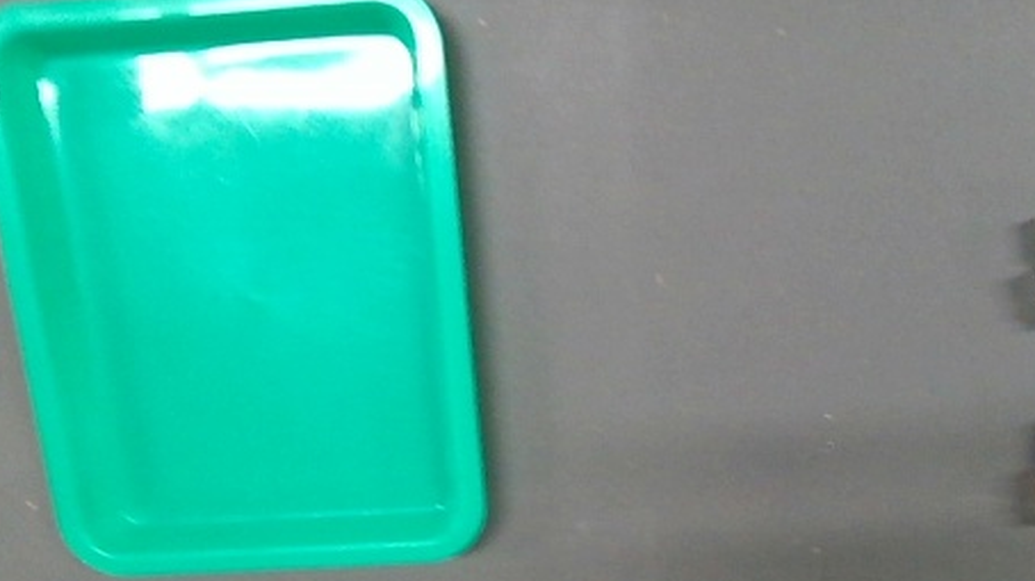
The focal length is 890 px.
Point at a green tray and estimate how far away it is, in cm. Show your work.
Pixel: (233, 281)
Endpoints: (11, 302), (465, 259)
Size in the image = sqrt((465 - 11)^2 + (302 - 259)^2) = 456 px
Physical size ≈ 26.7 cm
Distance = focal length * physical size / size in the image = 890 * 26.7 / 456 = 52.1 cm
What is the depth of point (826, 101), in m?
0.50
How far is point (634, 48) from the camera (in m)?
0.50
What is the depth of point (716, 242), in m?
0.52
